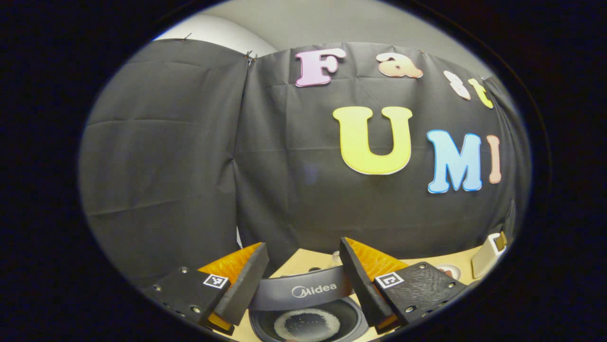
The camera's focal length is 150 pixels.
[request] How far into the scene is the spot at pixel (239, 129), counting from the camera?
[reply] 29.3 inches
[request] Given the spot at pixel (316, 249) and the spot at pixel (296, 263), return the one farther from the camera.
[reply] the spot at pixel (316, 249)
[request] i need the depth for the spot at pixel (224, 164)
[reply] 26.0 inches
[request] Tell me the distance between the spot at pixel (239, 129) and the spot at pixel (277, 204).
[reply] 19.3 inches
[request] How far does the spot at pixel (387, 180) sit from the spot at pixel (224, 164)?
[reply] 29.3 inches
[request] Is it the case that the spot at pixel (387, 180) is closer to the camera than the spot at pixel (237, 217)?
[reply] yes
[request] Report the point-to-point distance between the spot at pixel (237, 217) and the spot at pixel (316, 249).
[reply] 17.3 inches
